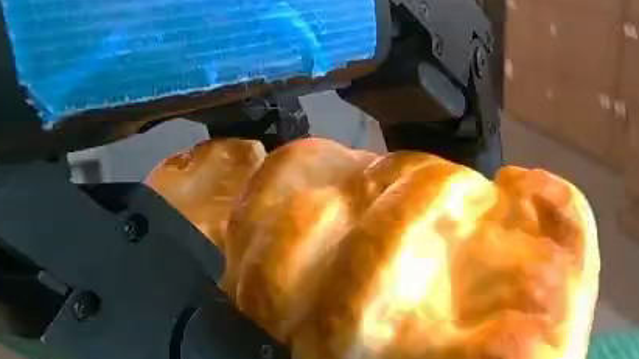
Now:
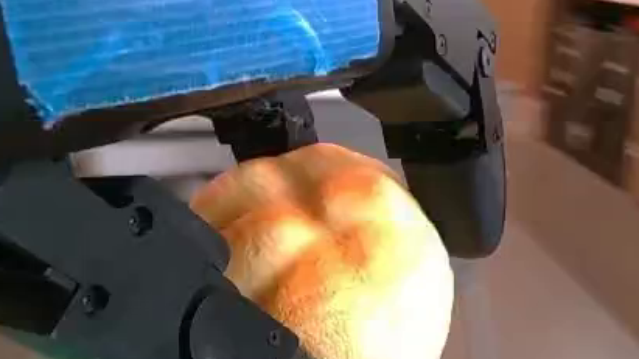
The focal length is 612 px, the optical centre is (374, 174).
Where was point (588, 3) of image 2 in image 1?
out of view
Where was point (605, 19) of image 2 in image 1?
out of view
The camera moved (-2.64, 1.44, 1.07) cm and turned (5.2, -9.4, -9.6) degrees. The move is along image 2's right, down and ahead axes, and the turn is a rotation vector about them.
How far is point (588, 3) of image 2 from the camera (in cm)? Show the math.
In image 1: out of view, so can't triangulate
Estimated depth ≈ 276.5 cm
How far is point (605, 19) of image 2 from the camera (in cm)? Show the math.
In image 1: out of view, so can't triangulate
Estimated depth ≈ 263.7 cm
